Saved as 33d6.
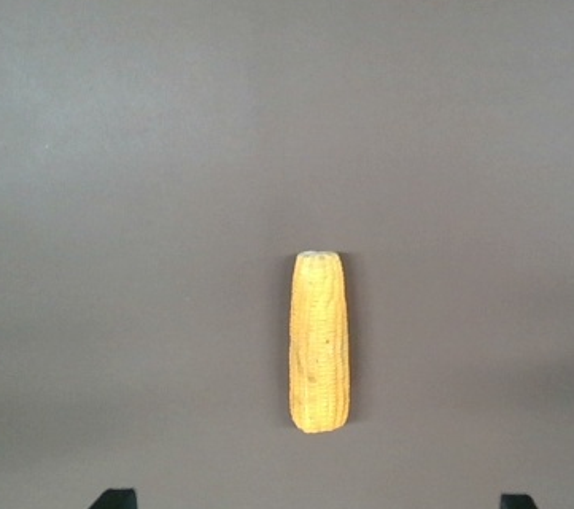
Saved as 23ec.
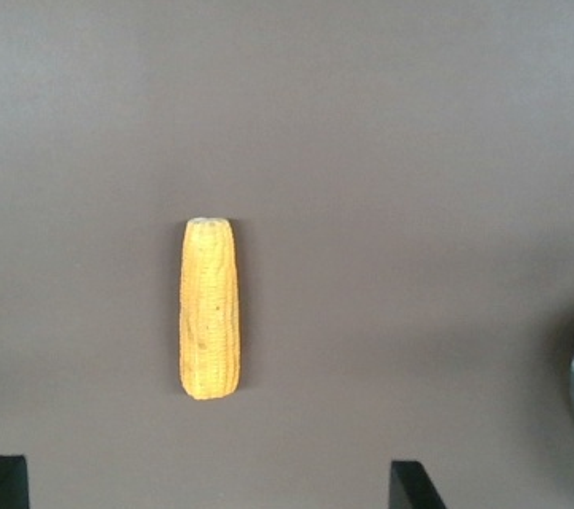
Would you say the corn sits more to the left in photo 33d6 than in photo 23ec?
no
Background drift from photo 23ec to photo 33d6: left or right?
right
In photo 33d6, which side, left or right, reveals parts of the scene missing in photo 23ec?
left
